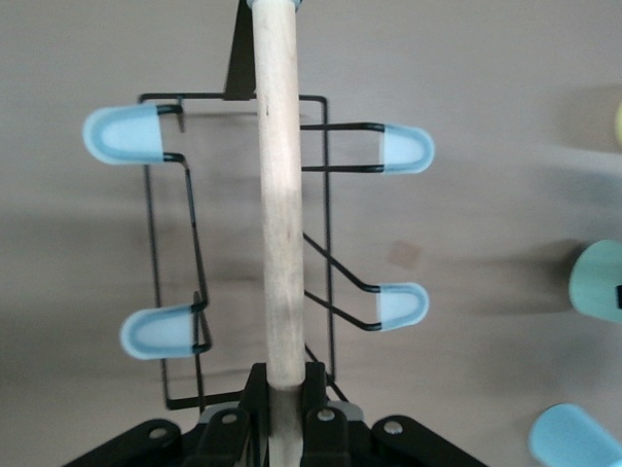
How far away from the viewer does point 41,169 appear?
0.316 m

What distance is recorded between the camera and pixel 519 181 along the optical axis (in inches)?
15.56

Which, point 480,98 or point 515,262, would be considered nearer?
point 480,98

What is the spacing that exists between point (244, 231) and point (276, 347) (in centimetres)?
22.8

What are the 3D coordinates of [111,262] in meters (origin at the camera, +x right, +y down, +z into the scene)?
(-0.169, 0.025, 0.337)

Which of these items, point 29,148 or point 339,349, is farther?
point 339,349

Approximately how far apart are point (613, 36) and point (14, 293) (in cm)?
59.7

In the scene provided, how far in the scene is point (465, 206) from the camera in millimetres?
388

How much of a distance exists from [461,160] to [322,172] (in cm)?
13.7

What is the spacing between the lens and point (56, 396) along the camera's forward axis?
0.346 metres

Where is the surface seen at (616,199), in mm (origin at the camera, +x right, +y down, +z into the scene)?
(327, -37, 420)

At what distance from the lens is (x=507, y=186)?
1.291ft

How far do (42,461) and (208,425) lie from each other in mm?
349

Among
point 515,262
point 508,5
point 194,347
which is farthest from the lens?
point 515,262

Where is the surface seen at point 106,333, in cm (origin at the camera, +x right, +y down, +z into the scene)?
(-17.8, 8.7, 34.6)

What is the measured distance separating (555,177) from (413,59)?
0.629ft

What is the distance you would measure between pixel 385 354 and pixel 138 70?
0.339m

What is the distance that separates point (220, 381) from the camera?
0.372m

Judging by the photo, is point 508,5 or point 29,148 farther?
point 508,5

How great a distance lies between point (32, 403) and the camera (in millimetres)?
343

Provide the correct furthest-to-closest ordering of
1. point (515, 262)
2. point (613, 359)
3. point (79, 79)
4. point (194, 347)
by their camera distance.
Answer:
point (613, 359) → point (515, 262) → point (79, 79) → point (194, 347)

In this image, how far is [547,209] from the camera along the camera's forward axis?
0.406 meters

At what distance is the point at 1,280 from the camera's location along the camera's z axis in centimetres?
32.4
